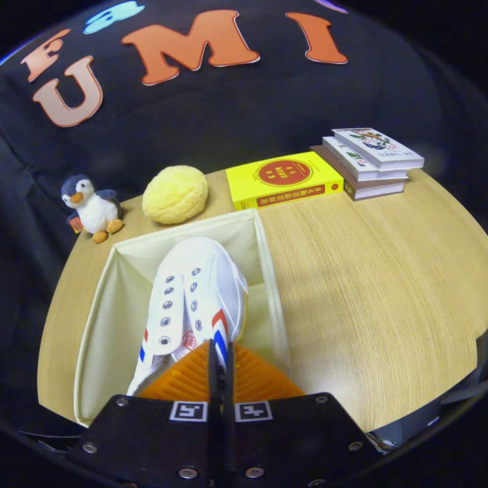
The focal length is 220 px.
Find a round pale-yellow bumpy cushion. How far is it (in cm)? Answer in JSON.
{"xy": [175, 194], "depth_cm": 45.9}
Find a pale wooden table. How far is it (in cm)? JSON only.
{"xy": [390, 285], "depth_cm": 27.6}
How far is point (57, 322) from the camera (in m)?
0.406
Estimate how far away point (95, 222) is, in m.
0.561
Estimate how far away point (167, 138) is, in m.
0.636
